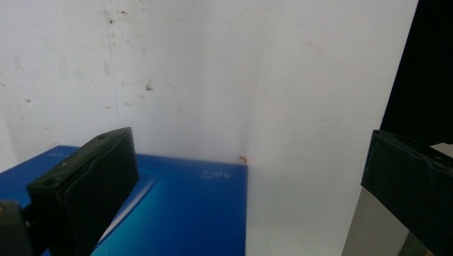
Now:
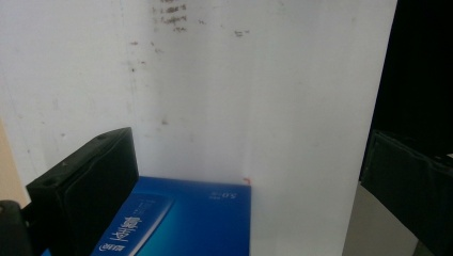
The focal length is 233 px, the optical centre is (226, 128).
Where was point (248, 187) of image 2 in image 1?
[244, 166]
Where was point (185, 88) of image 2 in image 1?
[174, 45]
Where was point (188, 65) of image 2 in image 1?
[178, 17]
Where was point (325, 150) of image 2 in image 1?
[335, 126]
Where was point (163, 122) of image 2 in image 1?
[148, 87]
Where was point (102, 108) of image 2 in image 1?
[74, 68]
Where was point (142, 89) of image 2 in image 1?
[122, 46]
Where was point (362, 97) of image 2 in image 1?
[383, 63]
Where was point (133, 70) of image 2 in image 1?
[111, 22]
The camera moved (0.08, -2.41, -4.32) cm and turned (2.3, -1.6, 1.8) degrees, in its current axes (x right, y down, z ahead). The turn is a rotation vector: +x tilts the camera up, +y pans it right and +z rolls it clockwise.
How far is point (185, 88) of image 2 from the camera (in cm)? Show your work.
Same point in image 1: (174, 45)
Lens distortion: small
With the camera's turn undone = (174, 45) rotated by (-2.3, 1.6, -1.8) degrees = (179, 57)
Disparity in y = 57 - 88 = -31 px
Pixels from centre = 57 - 128 = -71 px
Depth = (focal length · move down - pixels from centre · move ahead) / disparity = (233 · (-2.41) - (-71) · (-4.32)) / (-31) = (-561.53 - 306.72) / (-31) = -868.25 / (-31) = 28.0 cm
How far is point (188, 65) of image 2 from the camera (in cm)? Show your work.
Same point in image 1: (178, 17)
Lens distortion: small
With the camera's turn undone = (178, 17) rotated by (-2.3, 1.6, -1.8) degrees = (182, 30)
Disparity in y = 30 - 65 = -35 px
Pixels from centre = 30 - 128 = -98 px
Depth = (focal length · move down - pixels from centre · move ahead) / disparity = (233 · (-2.41) - (-98) · (-4.32)) / (-35) = (-561.53 - 423.36) / (-35) = -984.89 / (-35) = 28.1 cm
